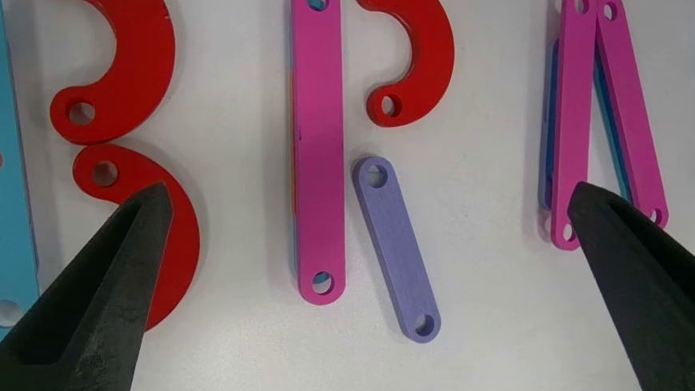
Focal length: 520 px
Q1. Tell me the distance from the viewpoint to the spot at (101, 133). Report lengths in cm.
A1. ~17.9cm

Q2. Distance of the spot at (537, 19) from the lens, in cm?
A2. ~26.5cm

Q3. What's the camera depth reading for the spot at (33, 113), in cm?
A3. ~17.8cm

Q4. Which of these is closer to the viewer: the spot at (66, 369) or the spot at (314, 157)?
A4. the spot at (66, 369)

Q5. For my depth test, please say which of the spot at (285, 39) and the spot at (33, 226) is the farther object.
A5. the spot at (285, 39)

Q6. Say how far the spot at (314, 157) is from the spot at (33, 113). Report lengths in cm.
A6. ~10.2cm

